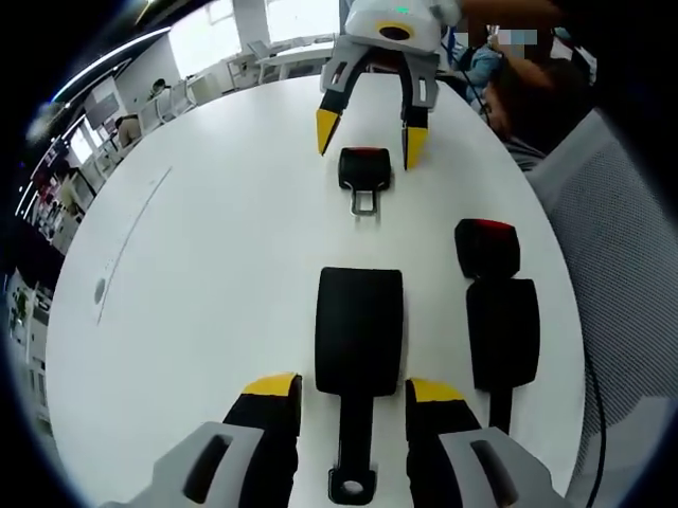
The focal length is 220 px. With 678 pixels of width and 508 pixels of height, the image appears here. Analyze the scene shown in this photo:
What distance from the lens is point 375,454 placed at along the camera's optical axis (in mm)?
111

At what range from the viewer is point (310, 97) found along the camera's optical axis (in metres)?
0.346

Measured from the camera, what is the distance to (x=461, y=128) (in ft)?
0.894

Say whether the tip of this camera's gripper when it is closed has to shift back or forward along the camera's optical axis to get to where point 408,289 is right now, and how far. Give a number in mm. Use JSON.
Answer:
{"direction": "forward", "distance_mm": 46}

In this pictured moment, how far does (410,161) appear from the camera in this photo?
0.691ft

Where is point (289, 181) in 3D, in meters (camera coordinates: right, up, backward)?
(-0.062, 0.092, -0.218)

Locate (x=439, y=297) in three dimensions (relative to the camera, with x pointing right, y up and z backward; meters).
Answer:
(0.068, -0.022, -0.158)

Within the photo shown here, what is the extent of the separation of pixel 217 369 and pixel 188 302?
0.069 m

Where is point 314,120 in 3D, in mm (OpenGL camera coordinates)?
(-52, 229, -288)

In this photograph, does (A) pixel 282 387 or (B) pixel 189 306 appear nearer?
(A) pixel 282 387

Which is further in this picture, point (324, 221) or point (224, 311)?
point (324, 221)

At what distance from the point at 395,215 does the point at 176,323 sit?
222mm

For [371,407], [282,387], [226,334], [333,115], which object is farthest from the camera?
[333,115]

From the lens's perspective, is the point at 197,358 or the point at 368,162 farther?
the point at 368,162

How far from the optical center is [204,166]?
0.830 ft

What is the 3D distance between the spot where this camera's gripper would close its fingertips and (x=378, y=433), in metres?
0.052

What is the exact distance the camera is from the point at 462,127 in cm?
27.5

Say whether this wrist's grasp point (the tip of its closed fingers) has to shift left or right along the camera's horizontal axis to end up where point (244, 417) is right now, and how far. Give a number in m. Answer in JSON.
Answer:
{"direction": "left", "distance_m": 0.043}

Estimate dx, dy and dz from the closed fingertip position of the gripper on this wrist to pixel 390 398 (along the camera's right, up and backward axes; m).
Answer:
(0.024, -0.027, -0.013)

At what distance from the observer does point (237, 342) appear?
0.148m

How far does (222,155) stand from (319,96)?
0.759ft

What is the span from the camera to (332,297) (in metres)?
0.130

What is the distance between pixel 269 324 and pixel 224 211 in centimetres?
13.6

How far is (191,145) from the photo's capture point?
30.2cm

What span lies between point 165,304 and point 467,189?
1.081 ft

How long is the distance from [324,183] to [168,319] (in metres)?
0.203

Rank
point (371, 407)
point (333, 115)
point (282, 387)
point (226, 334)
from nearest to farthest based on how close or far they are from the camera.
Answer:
point (282, 387) < point (371, 407) < point (226, 334) < point (333, 115)
